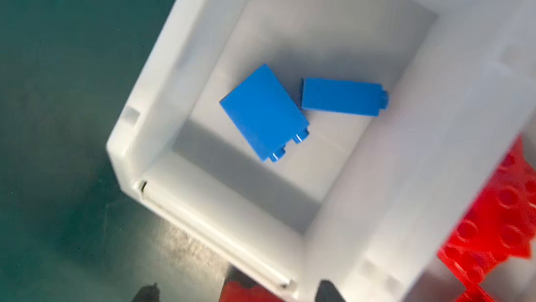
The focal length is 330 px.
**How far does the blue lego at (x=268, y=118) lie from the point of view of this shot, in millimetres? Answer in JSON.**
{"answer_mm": 176}

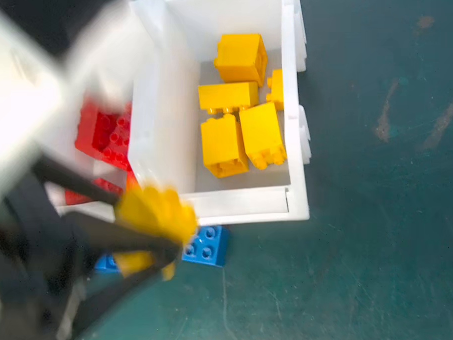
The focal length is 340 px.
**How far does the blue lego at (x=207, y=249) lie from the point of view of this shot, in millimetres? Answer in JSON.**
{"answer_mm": 284}

